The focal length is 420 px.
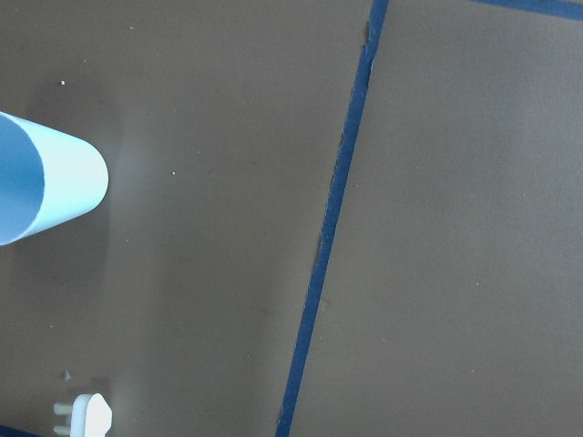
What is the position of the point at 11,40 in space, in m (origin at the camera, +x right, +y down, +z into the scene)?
(-0.209, -0.131, 0.311)

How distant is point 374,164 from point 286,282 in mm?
106

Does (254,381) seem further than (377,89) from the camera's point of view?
Yes

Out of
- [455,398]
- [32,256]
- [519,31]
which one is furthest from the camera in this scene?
[32,256]

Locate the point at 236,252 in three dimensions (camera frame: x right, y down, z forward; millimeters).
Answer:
(-41, 26, 309)

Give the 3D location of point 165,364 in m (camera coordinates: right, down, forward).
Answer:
(-0.097, 0.114, 0.323)

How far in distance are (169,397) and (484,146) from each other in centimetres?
29.5

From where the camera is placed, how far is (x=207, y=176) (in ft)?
1.002

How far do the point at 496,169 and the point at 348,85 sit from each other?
115mm

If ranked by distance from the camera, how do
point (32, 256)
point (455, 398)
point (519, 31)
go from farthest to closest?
point (32, 256)
point (455, 398)
point (519, 31)

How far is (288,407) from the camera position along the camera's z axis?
31.6 cm

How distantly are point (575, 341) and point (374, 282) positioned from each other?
143mm

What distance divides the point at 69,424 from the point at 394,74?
366mm

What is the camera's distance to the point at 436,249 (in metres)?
0.294

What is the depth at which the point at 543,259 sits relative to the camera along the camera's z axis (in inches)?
11.29

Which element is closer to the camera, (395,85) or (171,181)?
(395,85)

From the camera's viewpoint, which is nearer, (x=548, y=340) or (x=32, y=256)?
(x=548, y=340)

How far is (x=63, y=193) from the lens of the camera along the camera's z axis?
248 millimetres

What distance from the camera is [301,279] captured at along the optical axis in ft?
1.004

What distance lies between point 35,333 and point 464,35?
38.6cm

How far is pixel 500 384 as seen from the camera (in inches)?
11.75

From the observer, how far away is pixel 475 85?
280 millimetres

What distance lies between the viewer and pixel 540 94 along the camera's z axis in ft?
0.906
